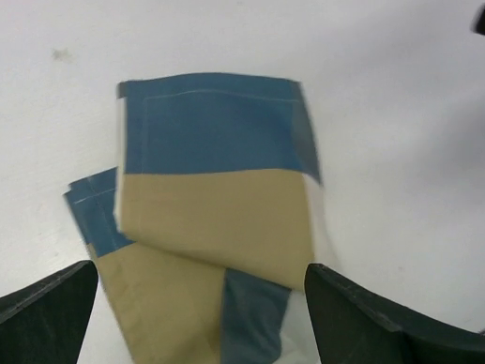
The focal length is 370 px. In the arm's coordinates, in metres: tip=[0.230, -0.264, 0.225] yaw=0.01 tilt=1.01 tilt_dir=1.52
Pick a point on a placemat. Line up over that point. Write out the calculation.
Placemat: at (216, 208)
Going straight down, the gripper lands at: (185, 272)
Gap right in the image ≈ 0.029 m
Gap up in the image ≈ 0.063 m
Image right, in the arm's axes = (cos(yaw), sin(yaw)) = (cos(0.01), sin(0.01)) = (1.000, 0.010)
Image up, in the arm's axes = (-sin(yaw), cos(yaw)) = (-0.010, 1.000)
Move = gap right × image right + gap up × image up = 0.029 × (1.000, 0.010) + 0.063 × (-0.010, 1.000) = (0.028, 0.063) m
New position = tip + move = (0.230, -0.264) + (0.028, 0.063) = (0.258, -0.201) m
Length of the move = √(0.028² + 0.063²) = 0.069 m
Lined up already (within 0.02 m)? 0.069 ≥ 0.02, so no
